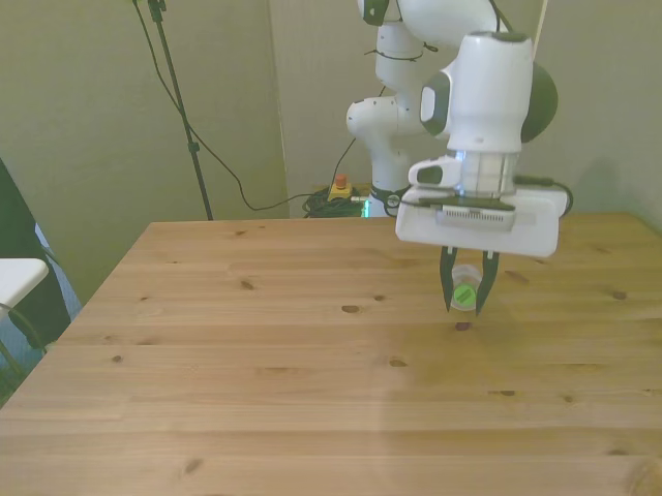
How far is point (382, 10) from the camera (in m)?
0.769
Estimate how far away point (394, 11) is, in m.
0.777
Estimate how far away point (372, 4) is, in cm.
76.5
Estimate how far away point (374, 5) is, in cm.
76.5
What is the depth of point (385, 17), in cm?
78.8
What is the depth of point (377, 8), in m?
0.769
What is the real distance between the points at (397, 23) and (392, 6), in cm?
4.2
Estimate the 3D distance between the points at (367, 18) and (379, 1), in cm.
4.4
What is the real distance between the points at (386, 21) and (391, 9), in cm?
2.7
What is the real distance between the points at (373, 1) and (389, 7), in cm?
3.3
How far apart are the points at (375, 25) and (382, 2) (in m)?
0.064
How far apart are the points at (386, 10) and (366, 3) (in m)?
0.040
